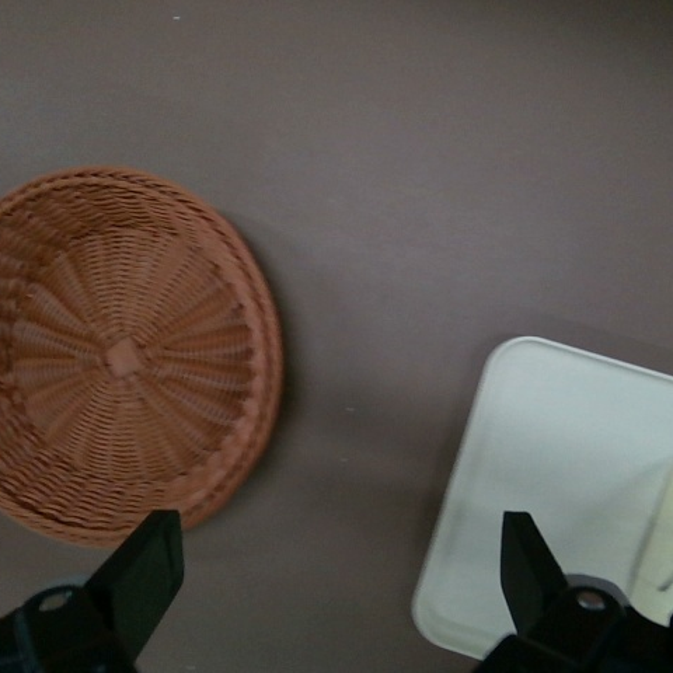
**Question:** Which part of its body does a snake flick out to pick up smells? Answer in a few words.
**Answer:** Its forked tongue

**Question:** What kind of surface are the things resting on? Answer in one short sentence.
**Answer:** They are resting on a plain, smooth, greyish-brown surface.

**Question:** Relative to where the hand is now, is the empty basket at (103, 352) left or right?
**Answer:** left

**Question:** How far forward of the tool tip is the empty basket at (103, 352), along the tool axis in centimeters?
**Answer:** 29.9

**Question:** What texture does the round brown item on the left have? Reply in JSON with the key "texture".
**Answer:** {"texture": "woven"}

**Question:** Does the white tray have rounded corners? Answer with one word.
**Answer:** Yes

